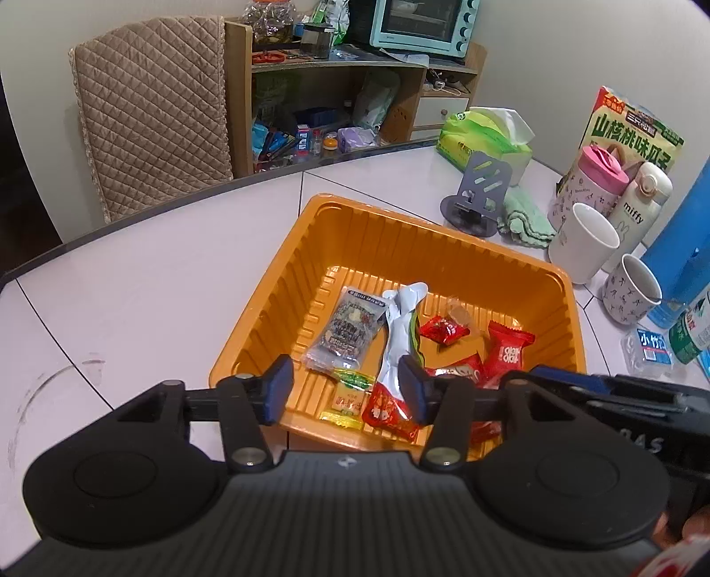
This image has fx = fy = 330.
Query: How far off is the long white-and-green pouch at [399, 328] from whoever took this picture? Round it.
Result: 28 centimeters.
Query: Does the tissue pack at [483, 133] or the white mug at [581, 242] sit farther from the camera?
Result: The tissue pack.
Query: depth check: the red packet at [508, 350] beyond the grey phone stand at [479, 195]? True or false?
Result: False.
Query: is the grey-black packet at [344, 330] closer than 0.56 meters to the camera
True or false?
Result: True.
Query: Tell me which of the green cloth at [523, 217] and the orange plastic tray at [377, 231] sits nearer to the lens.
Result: The orange plastic tray.
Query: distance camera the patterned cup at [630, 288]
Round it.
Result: 31 centimeters.
